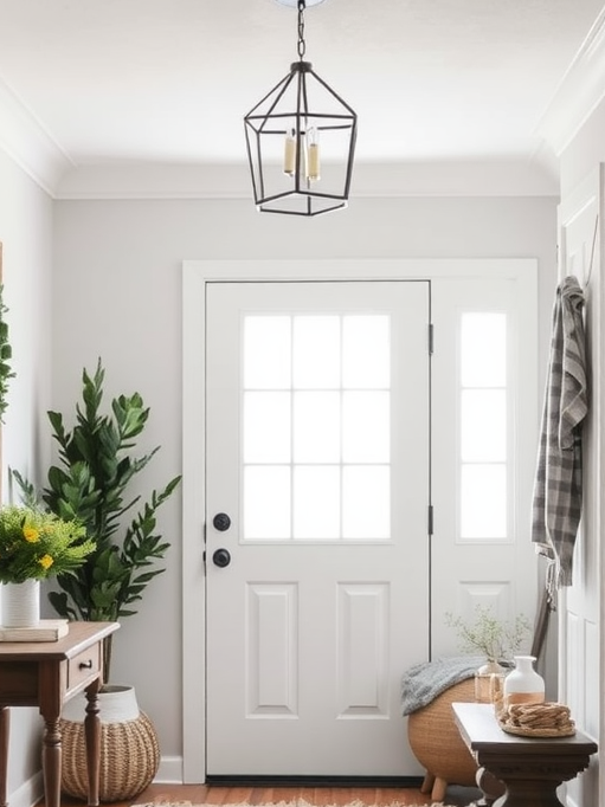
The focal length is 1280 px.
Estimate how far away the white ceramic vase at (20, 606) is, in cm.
384.8
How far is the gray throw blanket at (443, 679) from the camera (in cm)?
503.1
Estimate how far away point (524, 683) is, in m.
4.082
